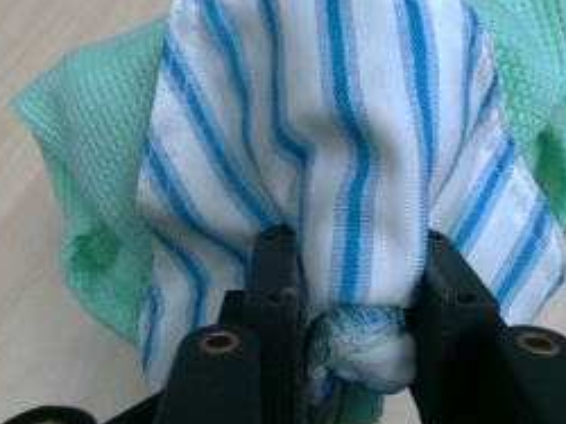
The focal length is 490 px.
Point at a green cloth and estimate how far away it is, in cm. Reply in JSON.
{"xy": [84, 107], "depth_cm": 10.9}
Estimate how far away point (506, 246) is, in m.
0.099
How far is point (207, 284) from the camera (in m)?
0.113
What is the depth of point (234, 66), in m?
0.095
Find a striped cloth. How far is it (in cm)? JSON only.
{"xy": [331, 128], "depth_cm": 8.6}
